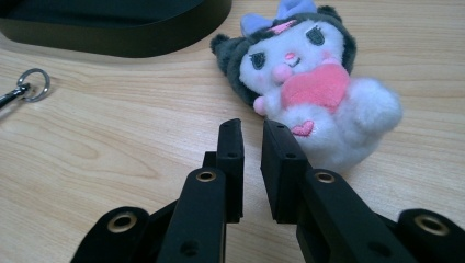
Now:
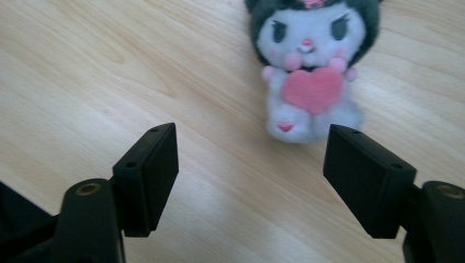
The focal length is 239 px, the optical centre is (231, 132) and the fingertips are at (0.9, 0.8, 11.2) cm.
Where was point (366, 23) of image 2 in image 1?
[338, 29]
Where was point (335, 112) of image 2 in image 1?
[356, 91]
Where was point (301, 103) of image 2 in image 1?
[310, 98]
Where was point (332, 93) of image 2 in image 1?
[342, 78]
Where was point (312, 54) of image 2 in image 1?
[299, 64]
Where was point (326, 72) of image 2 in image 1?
[323, 64]
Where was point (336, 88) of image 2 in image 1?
[342, 73]
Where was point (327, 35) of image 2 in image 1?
[306, 42]
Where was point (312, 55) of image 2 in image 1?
[299, 65]
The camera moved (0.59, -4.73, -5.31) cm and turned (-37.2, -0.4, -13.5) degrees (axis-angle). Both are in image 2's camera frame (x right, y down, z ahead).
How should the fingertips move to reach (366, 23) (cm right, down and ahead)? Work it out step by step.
In image 1: (338, 29)
Lens distortion: small
With the camera's turn undone = (338, 29) rotated by (37.2, 0.4, 13.5) degrees = (487, -217)
Disparity in y = -217 - 23 = -240 px
Pixels from centre = -217 - 132 = -349 px
Depth = (focal length * move down - pixels from centre * move ahead) / disparity = (239 * (-4.73) - (-349) * (-5.31)) / (-240) = (-1130.47 - 1853.19) / (-240) = -2983.66 / (-240) = 12.4 cm
Right of the camera = (x - centre x) * depth / focal length = (366 - 231) * 12.4 / 239 = 7.0 cm
Down from the camera = (y - centre y) * depth / focal length = (23 - 132) * 12.4 / 239 = -5.7 cm
From the fingertips = (right, down, depth) - fingertips = (7.0, -5.7, 12.4) - (0.9, 0.8, 11.2) = (6.1, -6.5, 1.2) cm
Between the fingers? no
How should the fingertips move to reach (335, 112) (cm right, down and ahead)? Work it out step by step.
In image 1: (356, 91)
Lens distortion: small
With the camera's turn undone = (356, 91) rotated by (37.2, 0.4, 13.5) degrees = (436, -70)
Disparity in y = -70 - 112 = -182 px
Pixels from centre = -70 - 132 = -202 px
Depth = (focal length * move down - pixels from centre * move ahead) / disparity = (239 * (-4.73) - (-202) * (-5.31)) / (-182) = (-1130.47 - 1072.62) / (-182) = -2203.09 / (-182) = 12.1 cm
Right of the camera = (x - centre x) * depth / focal length = (335 - 231) * 12.1 / 239 = 5.3 cm
Down from the camera = (y - centre y) * depth / focal length = (112 - 132) * 12.1 / 239 = -1.0 cm
From the fingertips = (right, down, depth) - fingertips = (5.3, -1.0, 12.1) - (0.9, 0.8, 11.2) = (4.4, -1.8, 0.9) cm
Between the fingers? maybe
